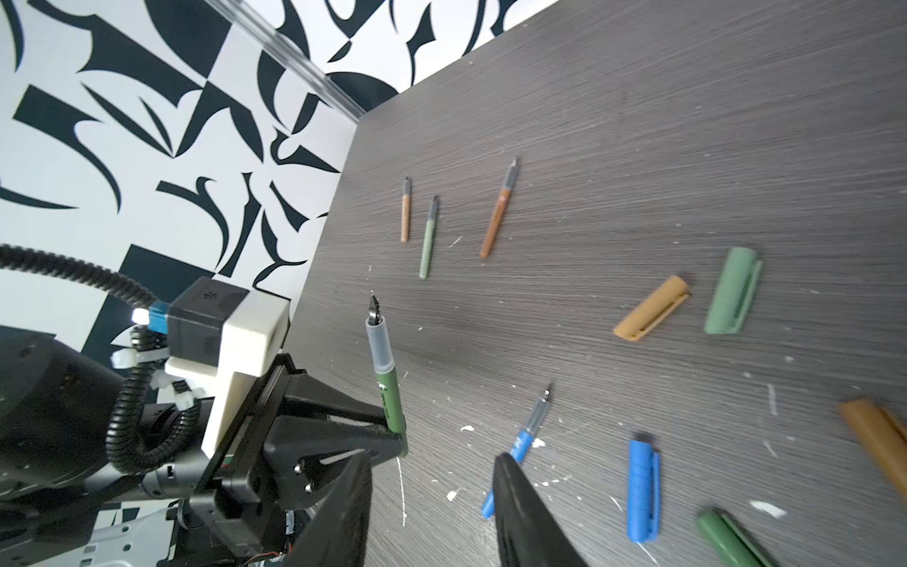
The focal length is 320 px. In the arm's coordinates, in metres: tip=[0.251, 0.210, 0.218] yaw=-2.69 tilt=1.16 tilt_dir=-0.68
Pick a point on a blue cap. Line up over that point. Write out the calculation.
Blue cap: at (644, 494)
Going straight down, the gripper lands at: (625, 471)
Offset right in the picture ≈ 0.007 m
Offset up in the picture ≈ -0.012 m
Picture right, in the arm's axes = (cos(yaw), sin(yaw)) = (cos(-2.69), sin(-2.69)) = (-0.900, -0.436)
Picture up, in the arm's axes = (-sin(yaw), cos(yaw)) = (0.436, -0.900)
Move = offset right × picture right + offset up × picture up = 0.007 × (-0.900, -0.436) + (-0.012) × (0.436, -0.900) = (-0.012, 0.008) m
Target = tip + move = (0.251, 0.210) + (-0.012, 0.008) = (0.239, 0.218) m
Distance to move = √((-0.012)² + 0.008²) = 0.014 m
Lined up before the move (within 0.02 m)? 0.014 < 0.02, so yes
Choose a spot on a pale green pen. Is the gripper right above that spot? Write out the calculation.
Pale green pen: at (432, 209)
Going straight down, the gripper lands at: (625, 471)
Offset right in the picture ≈ -0.168 m
Offset up in the picture ≈ 0.317 m
Picture right, in the arm's axes = (cos(yaw), sin(yaw)) = (cos(-2.69), sin(-2.69)) = (-0.900, -0.436)
Picture up, in the arm's axes = (-sin(yaw), cos(yaw)) = (0.436, -0.900)
Move = offset right × picture right + offset up × picture up = -0.168 × (-0.900, -0.436) + 0.317 × (0.436, -0.900) = (0.289, -0.212) m
Target = tip + move = (0.251, 0.210) + (0.289, -0.212) = (0.540, -0.002) m
Distance to move = √(0.289² + (-0.212)²) = 0.358 m
Lined up (within 0.02 m)? 0.358 ≥ 0.02, so no
